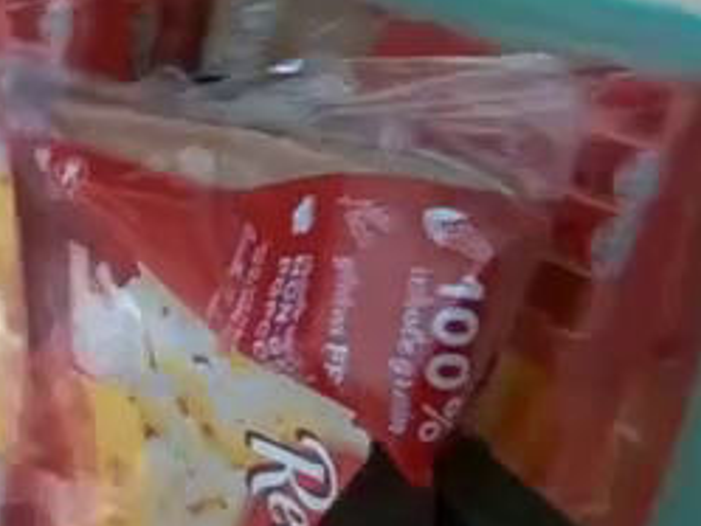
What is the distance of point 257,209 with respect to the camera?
0.367 ft

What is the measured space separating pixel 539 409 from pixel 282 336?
4.3 cm

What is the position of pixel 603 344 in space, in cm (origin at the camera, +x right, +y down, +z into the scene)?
(3.7, 1.2, 13.4)

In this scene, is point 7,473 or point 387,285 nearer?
point 387,285

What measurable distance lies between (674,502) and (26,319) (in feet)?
0.45

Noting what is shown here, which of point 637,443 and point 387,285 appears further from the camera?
point 637,443

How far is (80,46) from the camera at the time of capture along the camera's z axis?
0.478ft

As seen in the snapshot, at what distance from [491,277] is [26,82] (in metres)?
0.09

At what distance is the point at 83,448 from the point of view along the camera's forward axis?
135 millimetres

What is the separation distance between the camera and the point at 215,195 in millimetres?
117

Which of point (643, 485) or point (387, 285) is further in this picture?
point (643, 485)

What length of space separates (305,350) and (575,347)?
4.5 centimetres

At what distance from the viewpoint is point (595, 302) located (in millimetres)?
130

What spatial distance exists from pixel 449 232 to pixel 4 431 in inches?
3.52

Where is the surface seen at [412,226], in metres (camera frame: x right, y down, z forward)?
(0.007, -0.004, 0.099)

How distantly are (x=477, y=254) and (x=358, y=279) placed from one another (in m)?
0.01

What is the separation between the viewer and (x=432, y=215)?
9.9cm

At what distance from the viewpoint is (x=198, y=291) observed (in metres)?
0.12

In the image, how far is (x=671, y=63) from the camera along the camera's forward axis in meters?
0.18

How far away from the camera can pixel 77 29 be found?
145 millimetres

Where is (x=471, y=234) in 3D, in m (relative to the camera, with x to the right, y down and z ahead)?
(0.013, -0.003, 0.097)
